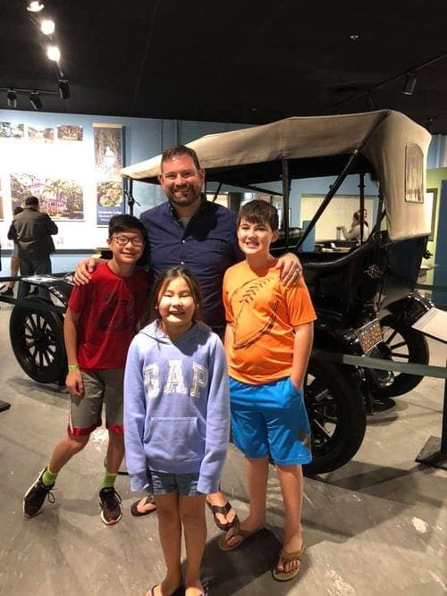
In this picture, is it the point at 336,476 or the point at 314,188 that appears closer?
the point at 336,476

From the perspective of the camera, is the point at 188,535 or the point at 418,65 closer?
the point at 188,535

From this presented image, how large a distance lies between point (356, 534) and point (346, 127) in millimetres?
2159

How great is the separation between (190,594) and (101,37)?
5825 mm

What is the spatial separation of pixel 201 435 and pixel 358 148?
1.78 metres

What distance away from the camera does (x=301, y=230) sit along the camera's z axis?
4.55m

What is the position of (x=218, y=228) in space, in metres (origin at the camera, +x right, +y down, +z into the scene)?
(-0.02, -0.33, 2.09)

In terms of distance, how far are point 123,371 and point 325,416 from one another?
1.30 m

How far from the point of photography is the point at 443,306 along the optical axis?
728cm

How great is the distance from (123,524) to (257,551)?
0.68m

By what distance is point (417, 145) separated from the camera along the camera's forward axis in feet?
9.45

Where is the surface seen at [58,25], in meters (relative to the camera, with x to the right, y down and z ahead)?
(-1.90, -3.14, 5.15)

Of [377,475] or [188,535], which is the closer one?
[188,535]

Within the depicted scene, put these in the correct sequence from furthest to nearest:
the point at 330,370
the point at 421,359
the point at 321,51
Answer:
1. the point at 321,51
2. the point at 421,359
3. the point at 330,370

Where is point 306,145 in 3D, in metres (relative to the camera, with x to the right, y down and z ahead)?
(0.49, -0.90, 2.65)

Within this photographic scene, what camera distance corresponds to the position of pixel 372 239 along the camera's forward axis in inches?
103

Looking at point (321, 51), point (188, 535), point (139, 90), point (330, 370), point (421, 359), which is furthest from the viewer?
point (139, 90)

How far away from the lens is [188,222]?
2.09 metres

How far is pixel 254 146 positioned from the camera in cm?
284

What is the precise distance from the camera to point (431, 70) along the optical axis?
6.37m

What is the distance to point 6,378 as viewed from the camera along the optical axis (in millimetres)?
4301

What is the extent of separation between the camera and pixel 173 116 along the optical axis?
8945 millimetres

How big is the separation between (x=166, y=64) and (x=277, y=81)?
5.76ft
